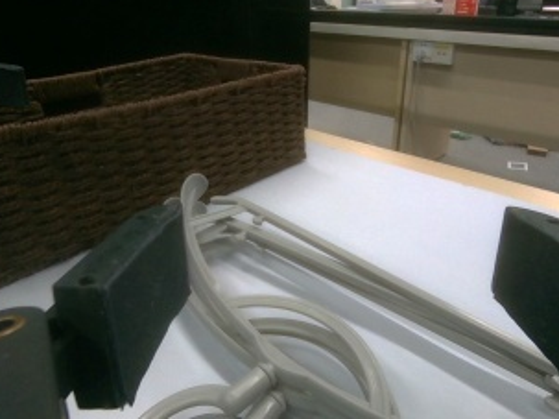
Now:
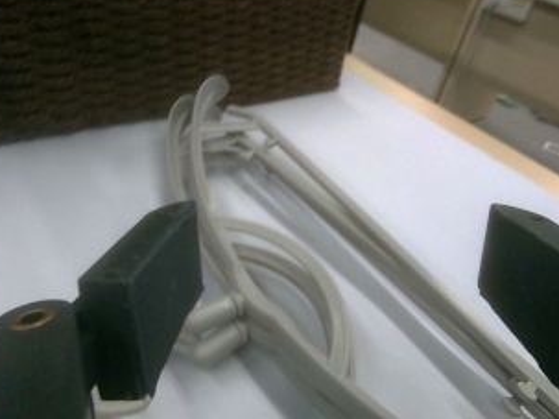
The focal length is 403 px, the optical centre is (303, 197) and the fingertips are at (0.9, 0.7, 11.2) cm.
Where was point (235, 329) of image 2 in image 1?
[272, 400]
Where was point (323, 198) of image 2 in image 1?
[321, 257]
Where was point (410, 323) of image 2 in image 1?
[435, 352]
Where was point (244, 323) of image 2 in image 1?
[279, 392]
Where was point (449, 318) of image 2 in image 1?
[470, 335]
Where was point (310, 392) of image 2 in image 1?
out of view
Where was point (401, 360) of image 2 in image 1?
[438, 390]
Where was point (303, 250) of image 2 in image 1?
[316, 309]
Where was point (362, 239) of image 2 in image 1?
[368, 284]
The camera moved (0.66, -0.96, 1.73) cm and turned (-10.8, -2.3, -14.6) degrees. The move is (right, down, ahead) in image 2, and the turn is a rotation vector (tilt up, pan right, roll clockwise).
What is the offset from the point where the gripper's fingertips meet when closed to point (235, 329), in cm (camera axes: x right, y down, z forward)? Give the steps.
In image 1: (272, 400)
Lens distortion: small
With the camera's turn undone = (272, 400) rotated by (10.8, 2.3, 14.6) degrees = (252, 301)
Shift in y = 301 - 329 = -28 px
Pixels from centre = 301 - 197 = 104 px
Depth = (focal length * move down - pixels from centre * move ahead) / shift = (403 * (-0.96) - 104 * 1.73) / (-28) = (-386.88 - 179.92) / (-28) = -566.8 / (-28) = 20.2 cm
Right of the camera = (x - centre x) * depth / focal length = (235 - 303) * 20.2 / 403 = -3.4 cm
Down from the camera = (y - centre y) * depth / focal length = (329 - 197) * 20.2 / 403 = 6.6 cm
Offset = (right, down, depth) - fingertips = (-3.4, 6.6, 20.2) - (0.9, 0.7, 11.2) = (-4.3, 5.9, 9.0) cm
Between the fingers? no
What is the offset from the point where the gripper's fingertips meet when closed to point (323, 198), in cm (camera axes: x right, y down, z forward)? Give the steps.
In image 1: (321, 257)
Lens distortion: small
With the camera's turn undone = (321, 257) rotated by (10.8, 2.3, 14.6) degrees = (331, 186)
Shift in y = 186 - 198 = -12 px
Pixels from centre = 186 - 197 = -11 px
Depth = (focal length * move down - pixels from centre * move ahead) / shift = (403 * (-0.96) - (-11) * 1.73) / (-12) = (-386.88 - (-19.03)) / (-12) = -367.85 / (-12) = 30.7 cm
Right of the camera = (x - centre x) * depth / focal length = (323 - 303) * 30.7 / 403 = 1.5 cm
Down from the camera = (y - centre y) * depth / focal length = (198 - 197) * 30.7 / 403 = 0.1 cm
Offset = (right, down, depth) - fingertips = (1.5, 0.1, 30.7) - (0.9, 0.7, 11.2) = (0.6, -0.6, 19.5) cm
Between the fingers? no
